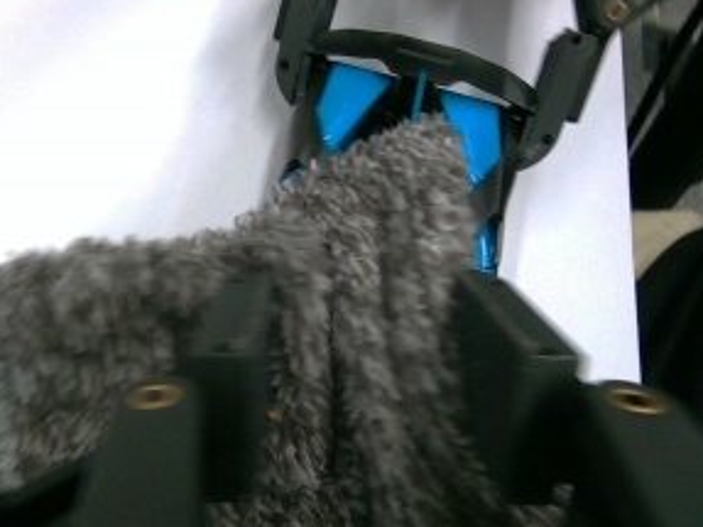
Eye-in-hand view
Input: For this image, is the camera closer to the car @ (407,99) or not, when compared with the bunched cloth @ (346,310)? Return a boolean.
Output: false
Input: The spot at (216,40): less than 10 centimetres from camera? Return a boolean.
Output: false
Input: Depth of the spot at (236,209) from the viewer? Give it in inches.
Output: 6.4 inches
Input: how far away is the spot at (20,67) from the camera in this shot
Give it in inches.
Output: 6.9 inches
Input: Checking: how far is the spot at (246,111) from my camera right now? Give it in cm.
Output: 18.1 centimetres
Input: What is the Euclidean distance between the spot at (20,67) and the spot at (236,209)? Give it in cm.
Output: 9.3 centimetres
